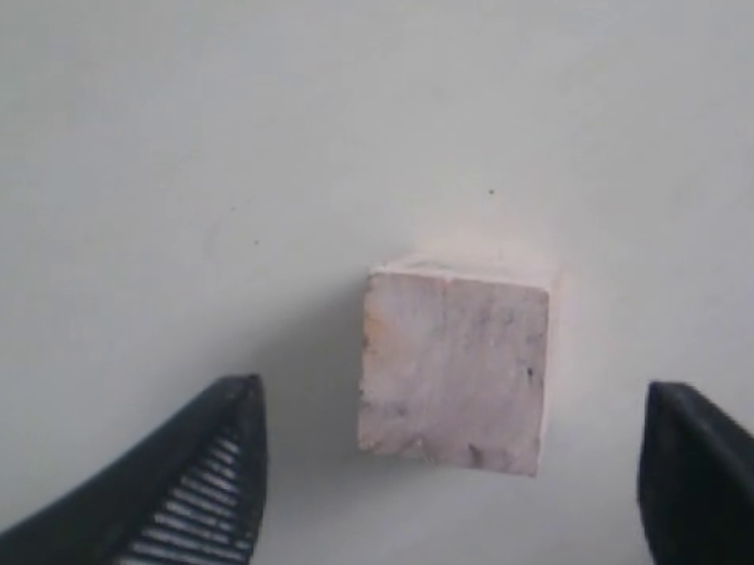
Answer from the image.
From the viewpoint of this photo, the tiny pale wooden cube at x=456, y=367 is 6.1 inches away.
